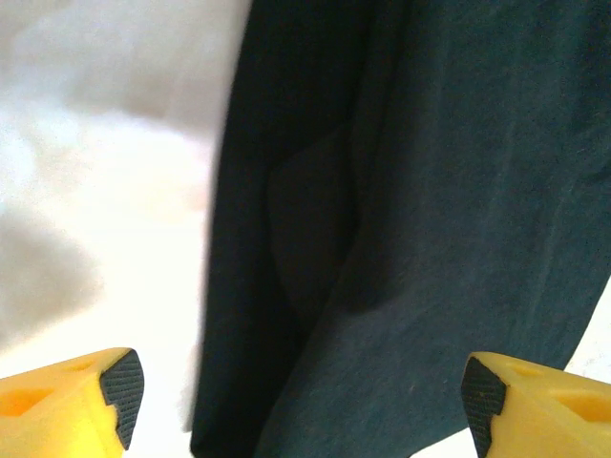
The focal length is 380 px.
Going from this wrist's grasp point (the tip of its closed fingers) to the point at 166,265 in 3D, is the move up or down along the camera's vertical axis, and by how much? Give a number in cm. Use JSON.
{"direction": "up", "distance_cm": 2.4}

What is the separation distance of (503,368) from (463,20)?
12.5cm

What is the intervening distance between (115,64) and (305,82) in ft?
0.186

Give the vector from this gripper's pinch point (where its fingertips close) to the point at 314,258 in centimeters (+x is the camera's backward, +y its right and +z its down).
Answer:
(-4.4, 0.5, -2.5)

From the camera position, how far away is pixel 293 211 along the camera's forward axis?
13.2 cm

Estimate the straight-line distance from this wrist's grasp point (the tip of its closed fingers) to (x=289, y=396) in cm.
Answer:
5.3

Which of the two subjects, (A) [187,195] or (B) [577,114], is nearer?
(A) [187,195]

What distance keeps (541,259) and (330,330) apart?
0.155 meters

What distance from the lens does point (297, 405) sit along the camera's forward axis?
14.1cm

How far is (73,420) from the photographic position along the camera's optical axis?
0.225 ft

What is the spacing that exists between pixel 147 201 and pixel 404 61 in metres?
0.094

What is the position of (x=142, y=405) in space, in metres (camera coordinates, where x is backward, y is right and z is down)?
(-0.122, -0.051, 0.057)

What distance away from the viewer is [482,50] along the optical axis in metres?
0.151

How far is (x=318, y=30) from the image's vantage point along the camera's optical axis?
4.69 inches

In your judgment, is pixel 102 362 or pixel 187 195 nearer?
pixel 102 362

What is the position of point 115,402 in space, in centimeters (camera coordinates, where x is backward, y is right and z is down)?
(-8.3, -4.1, 3.8)

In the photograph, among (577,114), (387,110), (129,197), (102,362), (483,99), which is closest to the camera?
(102,362)

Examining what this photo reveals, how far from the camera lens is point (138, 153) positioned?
100 millimetres

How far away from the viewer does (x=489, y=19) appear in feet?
0.484

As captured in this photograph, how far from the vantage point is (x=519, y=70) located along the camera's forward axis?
0.554 ft

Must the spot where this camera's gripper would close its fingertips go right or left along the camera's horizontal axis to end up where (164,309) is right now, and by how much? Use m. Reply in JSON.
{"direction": "left", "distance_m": 0.043}

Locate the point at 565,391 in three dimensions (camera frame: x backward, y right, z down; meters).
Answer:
(-0.071, 0.051, 0.031)

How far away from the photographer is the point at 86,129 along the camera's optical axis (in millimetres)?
92

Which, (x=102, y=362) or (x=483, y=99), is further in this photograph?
(x=483, y=99)

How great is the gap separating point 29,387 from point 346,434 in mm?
129

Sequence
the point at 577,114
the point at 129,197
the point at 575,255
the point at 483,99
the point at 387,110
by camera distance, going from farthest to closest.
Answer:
the point at 575,255, the point at 577,114, the point at 483,99, the point at 387,110, the point at 129,197

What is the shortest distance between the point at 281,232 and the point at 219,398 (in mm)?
65
